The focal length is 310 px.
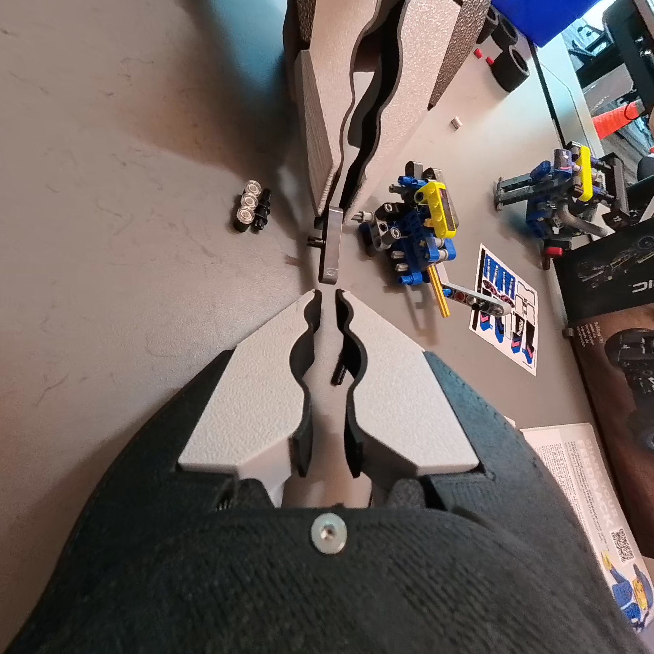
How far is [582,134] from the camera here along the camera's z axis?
479 mm

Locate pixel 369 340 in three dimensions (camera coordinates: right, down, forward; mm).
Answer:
(14, 4, 99)

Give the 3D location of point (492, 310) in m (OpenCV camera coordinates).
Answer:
(0.093, -0.010, 0.171)

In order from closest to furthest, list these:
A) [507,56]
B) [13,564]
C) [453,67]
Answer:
1. [13,564]
2. [453,67]
3. [507,56]

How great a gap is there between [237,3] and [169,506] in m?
0.273

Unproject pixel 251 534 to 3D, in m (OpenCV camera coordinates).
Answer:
(-0.012, 0.033, 0.050)

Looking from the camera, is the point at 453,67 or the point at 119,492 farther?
the point at 453,67

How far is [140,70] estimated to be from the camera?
0.147 metres

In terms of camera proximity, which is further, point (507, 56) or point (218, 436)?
point (507, 56)

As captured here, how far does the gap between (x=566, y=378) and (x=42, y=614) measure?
0.333m

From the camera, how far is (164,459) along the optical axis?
6.5 centimetres

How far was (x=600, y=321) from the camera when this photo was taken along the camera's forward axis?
0.266 m

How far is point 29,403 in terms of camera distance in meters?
0.100

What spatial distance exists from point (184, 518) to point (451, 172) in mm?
299

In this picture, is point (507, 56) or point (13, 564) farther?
point (507, 56)

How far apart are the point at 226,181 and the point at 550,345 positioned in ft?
0.941

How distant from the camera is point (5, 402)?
98 millimetres

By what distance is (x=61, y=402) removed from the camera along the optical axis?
0.341 ft

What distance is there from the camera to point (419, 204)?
0.603 ft

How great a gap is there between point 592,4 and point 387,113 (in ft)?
1.930

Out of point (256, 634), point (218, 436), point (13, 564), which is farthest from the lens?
point (13, 564)

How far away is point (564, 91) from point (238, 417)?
0.722 metres

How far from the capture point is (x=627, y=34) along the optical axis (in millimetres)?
1406
